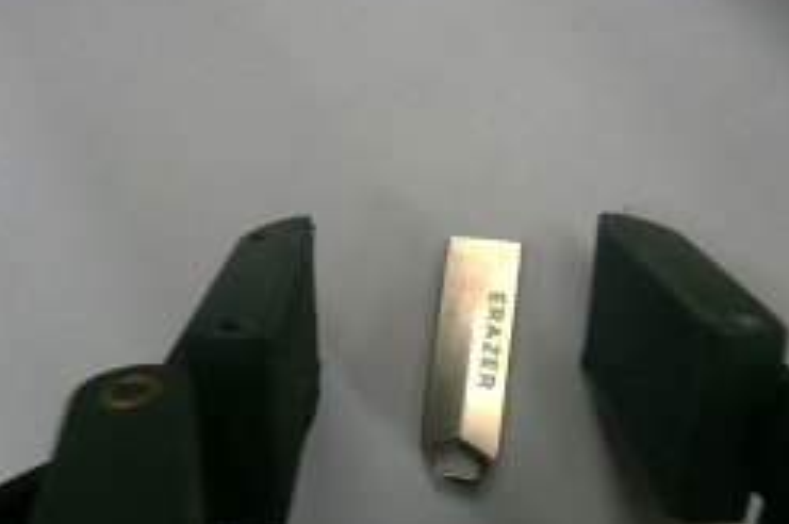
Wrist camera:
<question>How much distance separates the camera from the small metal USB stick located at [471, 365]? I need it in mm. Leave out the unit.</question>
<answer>107</answer>
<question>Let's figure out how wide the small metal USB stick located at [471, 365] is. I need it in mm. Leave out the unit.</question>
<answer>12</answer>
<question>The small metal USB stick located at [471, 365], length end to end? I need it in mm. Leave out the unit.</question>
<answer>38</answer>
